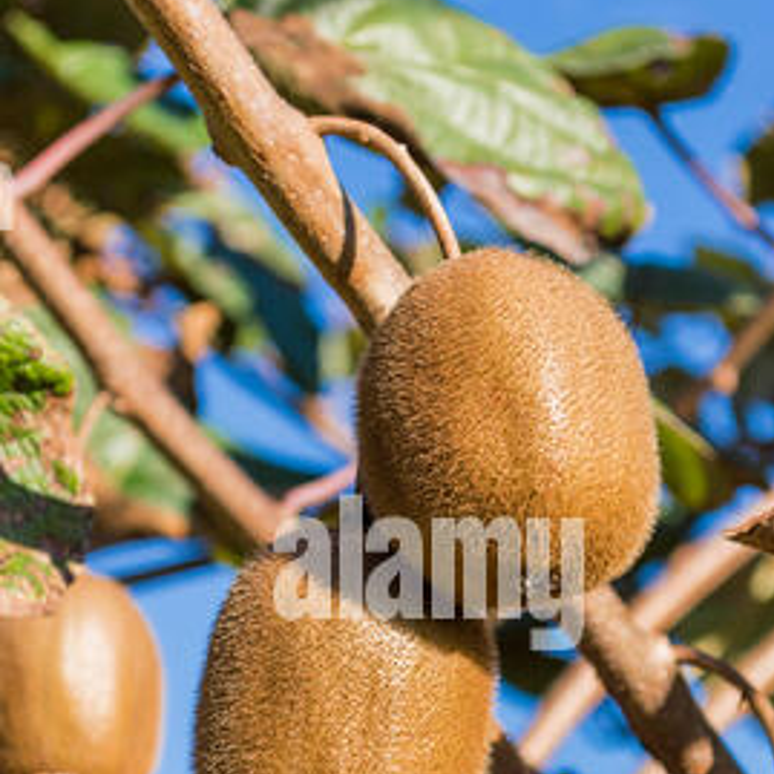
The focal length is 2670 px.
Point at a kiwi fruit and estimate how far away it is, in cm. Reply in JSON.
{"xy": [510, 410], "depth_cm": 44.3}
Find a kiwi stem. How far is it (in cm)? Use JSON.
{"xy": [401, 165], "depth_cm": 46.7}
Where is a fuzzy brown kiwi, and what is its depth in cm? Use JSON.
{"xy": [340, 738], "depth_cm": 45.4}
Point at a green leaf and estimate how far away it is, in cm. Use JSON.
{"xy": [435, 90], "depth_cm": 62.0}
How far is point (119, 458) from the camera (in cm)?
77.7
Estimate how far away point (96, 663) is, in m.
0.628
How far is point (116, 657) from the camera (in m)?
0.634
